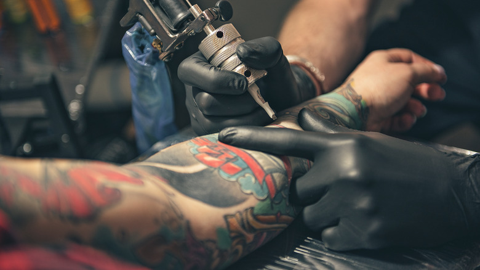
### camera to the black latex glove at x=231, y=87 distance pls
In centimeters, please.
34.0 centimeters, roughly.

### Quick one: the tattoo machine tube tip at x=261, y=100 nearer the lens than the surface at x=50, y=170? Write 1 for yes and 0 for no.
0

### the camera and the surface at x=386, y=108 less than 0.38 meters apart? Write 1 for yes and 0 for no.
0

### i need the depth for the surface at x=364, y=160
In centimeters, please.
31.6 centimeters from the camera.

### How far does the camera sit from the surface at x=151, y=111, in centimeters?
49.4 centimeters or so.

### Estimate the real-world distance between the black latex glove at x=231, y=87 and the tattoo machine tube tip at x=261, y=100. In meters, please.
Around 0.027 meters, point to point.

